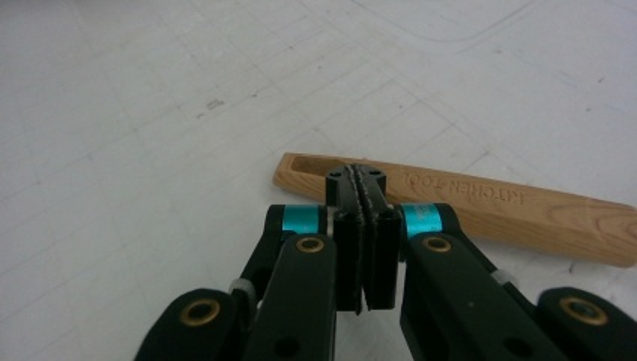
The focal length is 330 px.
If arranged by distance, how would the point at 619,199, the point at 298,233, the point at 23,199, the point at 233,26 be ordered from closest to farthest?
the point at 298,233, the point at 619,199, the point at 23,199, the point at 233,26

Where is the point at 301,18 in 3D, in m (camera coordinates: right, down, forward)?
(-0.010, -0.100, 0.203)

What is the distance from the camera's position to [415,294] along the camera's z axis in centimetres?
6.8

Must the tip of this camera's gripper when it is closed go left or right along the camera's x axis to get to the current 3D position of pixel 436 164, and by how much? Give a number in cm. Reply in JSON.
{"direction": "right", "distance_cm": 4.1}

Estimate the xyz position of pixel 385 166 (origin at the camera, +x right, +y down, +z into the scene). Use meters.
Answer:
(0.023, -0.005, 0.110)

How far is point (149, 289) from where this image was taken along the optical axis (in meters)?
0.12

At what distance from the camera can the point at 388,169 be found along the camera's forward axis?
0.11m

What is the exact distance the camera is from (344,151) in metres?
0.14

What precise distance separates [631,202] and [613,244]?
0.04 m

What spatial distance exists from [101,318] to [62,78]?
6.09 inches

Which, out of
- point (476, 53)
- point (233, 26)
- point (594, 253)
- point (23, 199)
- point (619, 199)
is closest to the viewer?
point (594, 253)

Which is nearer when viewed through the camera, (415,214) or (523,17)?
(415,214)

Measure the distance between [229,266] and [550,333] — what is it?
9.9 centimetres

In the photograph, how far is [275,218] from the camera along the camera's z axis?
83 millimetres

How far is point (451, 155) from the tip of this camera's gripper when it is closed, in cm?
5.7

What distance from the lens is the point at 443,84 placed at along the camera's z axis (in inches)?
6.32

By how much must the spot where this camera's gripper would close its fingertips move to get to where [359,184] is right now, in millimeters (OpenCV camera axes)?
(3, -5, -22)

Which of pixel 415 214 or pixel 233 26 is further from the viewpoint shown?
pixel 233 26

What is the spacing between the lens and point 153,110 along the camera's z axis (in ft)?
0.56

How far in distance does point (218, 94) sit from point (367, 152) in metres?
0.09

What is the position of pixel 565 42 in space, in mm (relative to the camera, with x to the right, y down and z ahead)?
(128, -71, 168)

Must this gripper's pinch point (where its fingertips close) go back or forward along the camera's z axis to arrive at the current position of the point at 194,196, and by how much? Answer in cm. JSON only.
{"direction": "forward", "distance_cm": 2.7}

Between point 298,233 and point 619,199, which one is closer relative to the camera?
point 298,233

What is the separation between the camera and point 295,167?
135 millimetres

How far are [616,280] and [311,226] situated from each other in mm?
104

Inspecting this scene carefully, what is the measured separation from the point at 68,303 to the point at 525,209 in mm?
162

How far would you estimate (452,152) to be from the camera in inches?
5.46
